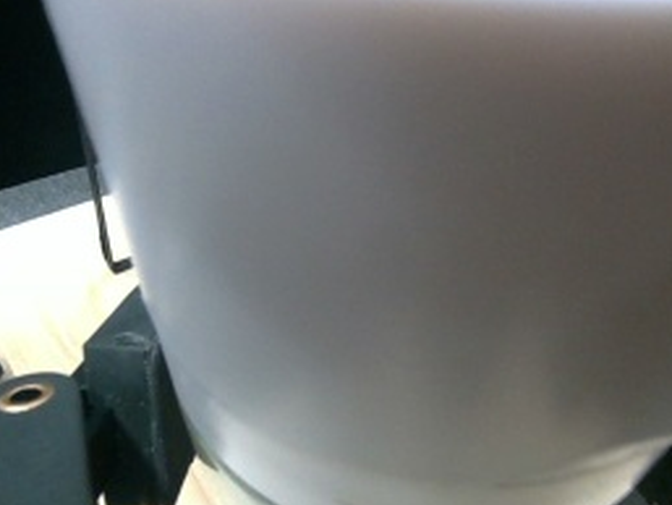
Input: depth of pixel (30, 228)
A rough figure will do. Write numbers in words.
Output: five hundred seven millimetres
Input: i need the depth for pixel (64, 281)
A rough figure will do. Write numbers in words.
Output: four hundred sixty-five millimetres
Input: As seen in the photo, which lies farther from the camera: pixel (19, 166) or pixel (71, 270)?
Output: pixel (19, 166)
